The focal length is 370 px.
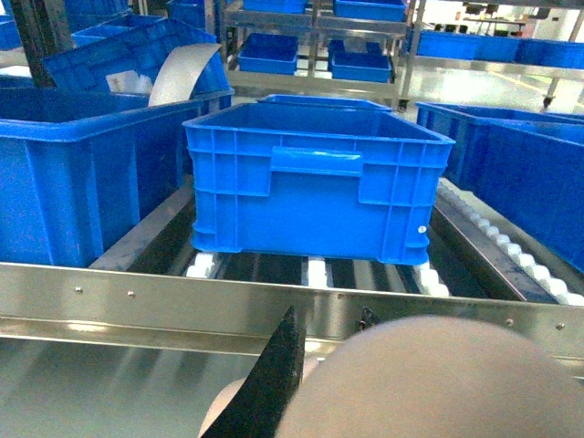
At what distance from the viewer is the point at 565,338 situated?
40.1 cm

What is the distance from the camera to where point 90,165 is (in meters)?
0.39

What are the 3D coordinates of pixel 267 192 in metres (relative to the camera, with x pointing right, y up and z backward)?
(-0.039, 0.044, -0.449)

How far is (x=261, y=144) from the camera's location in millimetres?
425

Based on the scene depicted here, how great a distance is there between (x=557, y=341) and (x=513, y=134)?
44.5cm

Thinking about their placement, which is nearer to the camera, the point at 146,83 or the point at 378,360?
the point at 378,360

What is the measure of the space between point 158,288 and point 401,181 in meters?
0.30

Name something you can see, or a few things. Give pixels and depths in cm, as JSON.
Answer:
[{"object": "cream tray", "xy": [429, 379], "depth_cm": 5.8}]

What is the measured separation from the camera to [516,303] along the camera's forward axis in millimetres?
385

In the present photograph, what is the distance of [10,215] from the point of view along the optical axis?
0.39 metres

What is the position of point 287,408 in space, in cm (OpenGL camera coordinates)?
(-0.2, -3.4, -6.9)

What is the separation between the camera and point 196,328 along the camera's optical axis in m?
0.41

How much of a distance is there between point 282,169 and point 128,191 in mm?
213

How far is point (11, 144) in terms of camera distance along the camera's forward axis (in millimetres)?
353

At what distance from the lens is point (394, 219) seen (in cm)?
46.8

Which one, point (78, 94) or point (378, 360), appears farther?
point (78, 94)

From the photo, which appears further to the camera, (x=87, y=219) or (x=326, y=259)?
(x=326, y=259)

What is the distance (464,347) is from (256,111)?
81.6 centimetres
